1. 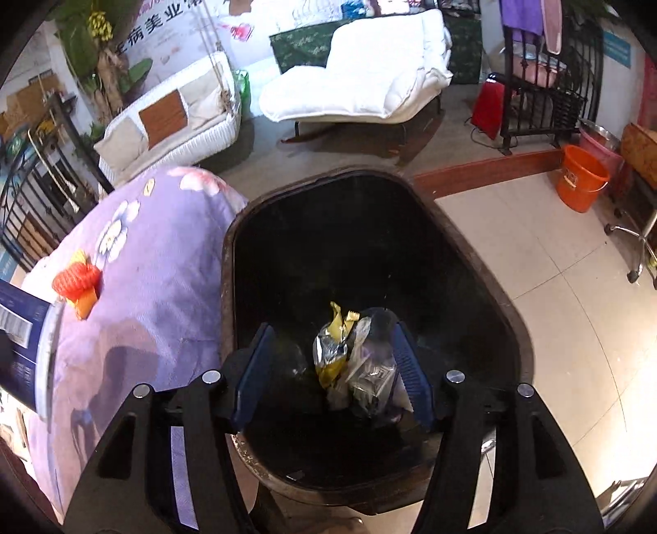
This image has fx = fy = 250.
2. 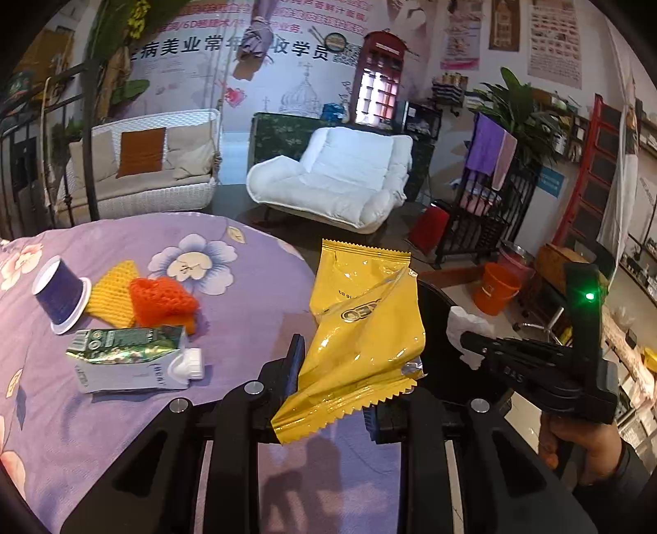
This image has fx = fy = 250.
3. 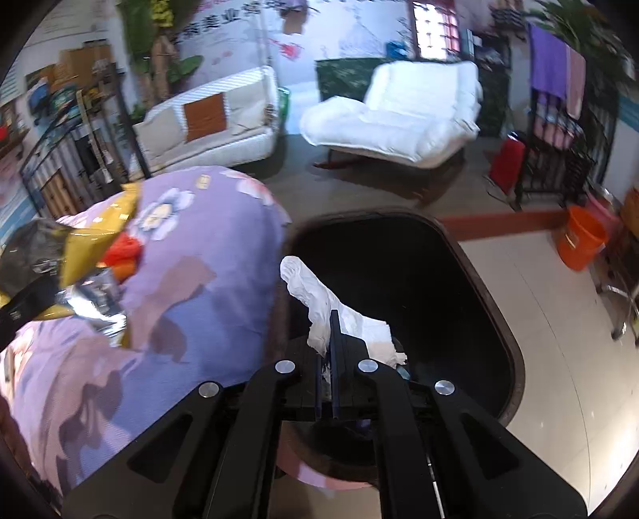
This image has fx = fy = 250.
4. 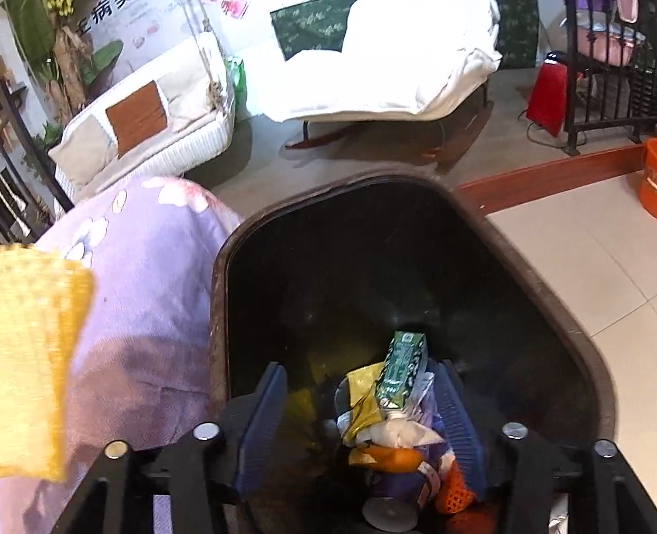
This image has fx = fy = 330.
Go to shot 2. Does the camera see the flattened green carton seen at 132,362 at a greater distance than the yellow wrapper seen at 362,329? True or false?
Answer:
true
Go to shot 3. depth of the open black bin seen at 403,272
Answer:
~36.4 centimeters
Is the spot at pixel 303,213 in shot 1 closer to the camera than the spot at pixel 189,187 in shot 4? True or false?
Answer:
true
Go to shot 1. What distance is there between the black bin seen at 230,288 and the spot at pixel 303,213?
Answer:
~13.3 centimeters
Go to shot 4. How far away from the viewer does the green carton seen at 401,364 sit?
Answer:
~38.7 centimeters
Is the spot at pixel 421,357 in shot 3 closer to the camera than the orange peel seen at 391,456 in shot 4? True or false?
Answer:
false
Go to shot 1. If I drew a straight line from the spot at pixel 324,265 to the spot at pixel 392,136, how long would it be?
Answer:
~110.6 centimeters
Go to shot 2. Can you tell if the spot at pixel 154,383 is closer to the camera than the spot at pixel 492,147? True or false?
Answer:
true
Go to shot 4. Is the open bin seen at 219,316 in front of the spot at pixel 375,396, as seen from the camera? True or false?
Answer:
true
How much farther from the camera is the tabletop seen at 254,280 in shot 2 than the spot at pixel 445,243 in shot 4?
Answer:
4.1 centimeters
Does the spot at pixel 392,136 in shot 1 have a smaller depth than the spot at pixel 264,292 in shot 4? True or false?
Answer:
false
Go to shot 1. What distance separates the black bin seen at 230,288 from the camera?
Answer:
~20.2 centimeters
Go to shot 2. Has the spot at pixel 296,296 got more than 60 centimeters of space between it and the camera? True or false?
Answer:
false
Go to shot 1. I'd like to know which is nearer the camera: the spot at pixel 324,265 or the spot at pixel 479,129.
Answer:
the spot at pixel 324,265
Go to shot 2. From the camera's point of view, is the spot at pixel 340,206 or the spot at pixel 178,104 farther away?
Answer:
the spot at pixel 178,104
